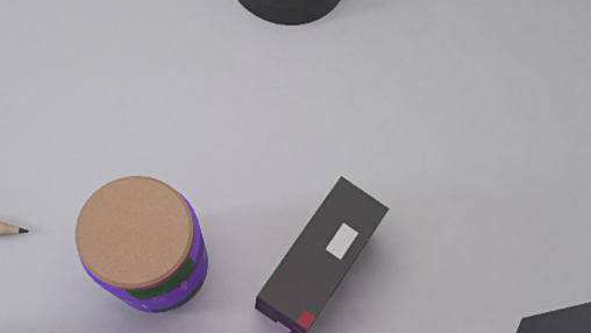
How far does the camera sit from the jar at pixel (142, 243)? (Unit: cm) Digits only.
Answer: 41.1
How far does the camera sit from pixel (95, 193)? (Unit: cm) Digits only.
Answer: 41.7
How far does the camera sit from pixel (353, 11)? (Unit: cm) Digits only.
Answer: 59.4
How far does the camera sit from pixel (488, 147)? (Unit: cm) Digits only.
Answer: 57.2
